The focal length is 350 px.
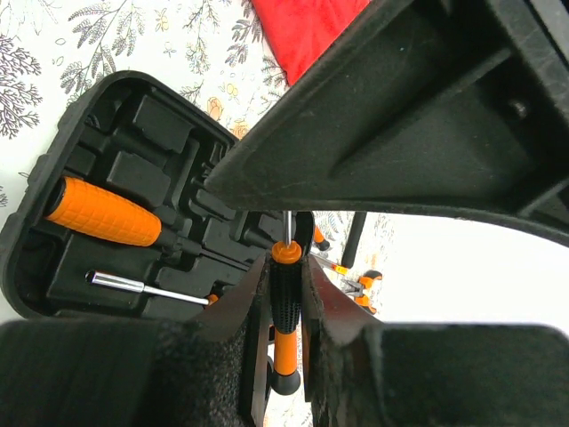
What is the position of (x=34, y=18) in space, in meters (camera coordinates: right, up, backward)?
(-0.129, 0.102, -0.176)

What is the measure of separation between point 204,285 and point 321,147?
0.637 feet

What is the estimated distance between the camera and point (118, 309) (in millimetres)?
212

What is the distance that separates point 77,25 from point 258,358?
0.211m

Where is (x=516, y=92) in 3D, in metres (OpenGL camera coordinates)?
(0.053, 0.029, -0.079)

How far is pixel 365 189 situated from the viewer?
3.94 inches

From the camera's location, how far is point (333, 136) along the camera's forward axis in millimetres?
93

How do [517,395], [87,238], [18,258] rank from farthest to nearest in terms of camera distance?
[87,238] > [18,258] > [517,395]

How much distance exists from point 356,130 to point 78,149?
0.168 meters

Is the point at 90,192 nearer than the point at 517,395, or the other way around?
the point at 517,395

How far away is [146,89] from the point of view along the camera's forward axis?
0.201 m

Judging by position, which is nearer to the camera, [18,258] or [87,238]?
[18,258]

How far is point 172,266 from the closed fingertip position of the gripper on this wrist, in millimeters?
119

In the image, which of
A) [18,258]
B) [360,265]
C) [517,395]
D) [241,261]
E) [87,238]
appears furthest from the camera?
[360,265]

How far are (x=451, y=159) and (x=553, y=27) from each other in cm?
3.5

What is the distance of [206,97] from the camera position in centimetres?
27.3

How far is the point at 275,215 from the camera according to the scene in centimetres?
32.7

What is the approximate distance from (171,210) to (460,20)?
0.205m

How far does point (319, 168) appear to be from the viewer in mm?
98

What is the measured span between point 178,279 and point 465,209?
0.197 metres

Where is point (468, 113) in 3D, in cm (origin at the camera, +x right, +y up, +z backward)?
(4.6, 2.6, -8.7)

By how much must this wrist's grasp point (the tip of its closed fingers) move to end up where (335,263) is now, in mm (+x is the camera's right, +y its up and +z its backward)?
(69, -47, -345)

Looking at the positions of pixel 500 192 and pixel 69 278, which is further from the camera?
pixel 69 278

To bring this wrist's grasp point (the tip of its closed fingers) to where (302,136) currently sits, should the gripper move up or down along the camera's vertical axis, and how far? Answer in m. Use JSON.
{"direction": "up", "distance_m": 0.040}

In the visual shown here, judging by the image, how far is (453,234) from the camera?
70.6 cm

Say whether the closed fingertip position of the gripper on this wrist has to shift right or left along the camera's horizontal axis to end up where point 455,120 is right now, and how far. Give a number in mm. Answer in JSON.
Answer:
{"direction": "right", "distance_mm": 44}

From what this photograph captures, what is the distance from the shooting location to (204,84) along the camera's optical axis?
271 millimetres
